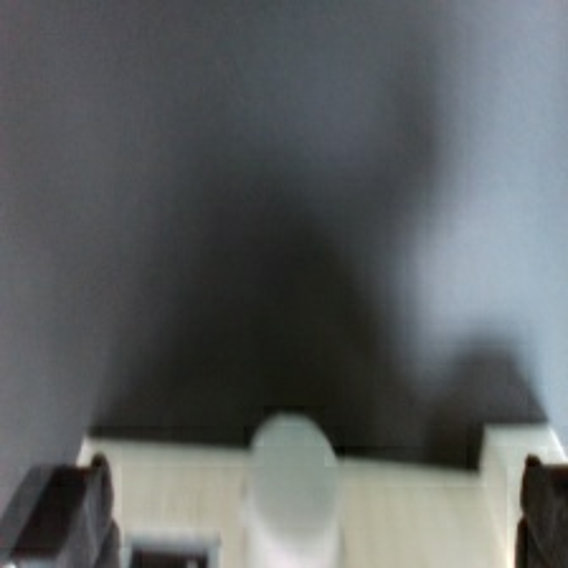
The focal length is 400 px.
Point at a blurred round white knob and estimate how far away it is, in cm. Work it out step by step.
Pixel: (292, 483)
Opposite edges: (247, 490), (338, 490)
Span in pixels = 338 - 247 = 91 px
Physical span ≈ 1.9 cm
Distance from the camera = focal length × physical span / span in pixels = 400 × 1.9 / 91 = 8.4 cm
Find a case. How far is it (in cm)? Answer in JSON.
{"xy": [406, 495], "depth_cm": 12.2}
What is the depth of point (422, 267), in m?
0.11
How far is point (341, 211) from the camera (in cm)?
10.2
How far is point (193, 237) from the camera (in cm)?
10.4
